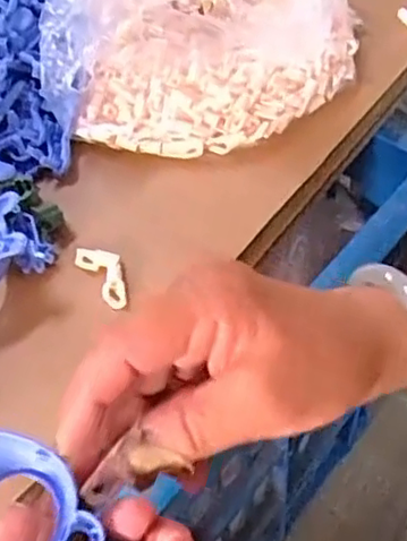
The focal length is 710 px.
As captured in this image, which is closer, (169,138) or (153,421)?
(153,421)

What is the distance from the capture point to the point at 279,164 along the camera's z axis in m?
0.417

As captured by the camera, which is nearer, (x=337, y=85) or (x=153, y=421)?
(x=153, y=421)

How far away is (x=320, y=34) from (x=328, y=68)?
0.098ft

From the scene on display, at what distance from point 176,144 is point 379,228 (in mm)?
131

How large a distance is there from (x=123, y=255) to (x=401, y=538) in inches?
19.47

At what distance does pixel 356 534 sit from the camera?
0.728 metres

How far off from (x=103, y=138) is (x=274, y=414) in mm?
232

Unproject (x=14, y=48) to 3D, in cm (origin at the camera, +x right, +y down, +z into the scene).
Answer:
(-12.0, -14.2, 44.3)

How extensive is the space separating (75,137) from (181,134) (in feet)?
0.212

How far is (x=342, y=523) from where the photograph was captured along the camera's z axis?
73.2 centimetres

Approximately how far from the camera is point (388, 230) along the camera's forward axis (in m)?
0.415

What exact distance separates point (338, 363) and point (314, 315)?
19 mm

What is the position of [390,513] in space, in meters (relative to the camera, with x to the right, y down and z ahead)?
(0.189, 0.243, 0.729)

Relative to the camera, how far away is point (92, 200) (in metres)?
0.411

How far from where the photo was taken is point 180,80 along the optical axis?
1.396ft

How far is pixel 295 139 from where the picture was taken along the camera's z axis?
0.425 metres

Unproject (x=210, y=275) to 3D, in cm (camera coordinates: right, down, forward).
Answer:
(0.2, 0.1, 24.4)

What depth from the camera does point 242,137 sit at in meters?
0.416

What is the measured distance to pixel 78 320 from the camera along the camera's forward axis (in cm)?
37.4
